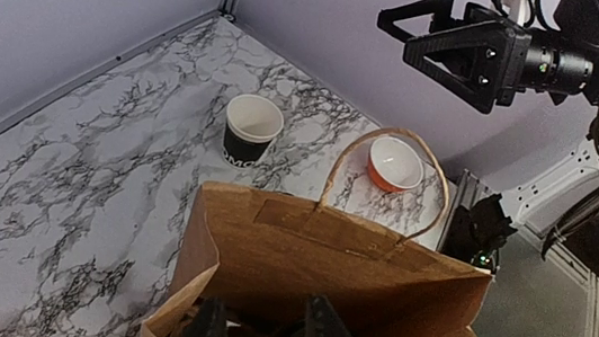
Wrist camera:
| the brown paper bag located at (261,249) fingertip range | 25 cm |
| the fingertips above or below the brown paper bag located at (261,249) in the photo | below |
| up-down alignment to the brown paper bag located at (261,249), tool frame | 16 cm down |
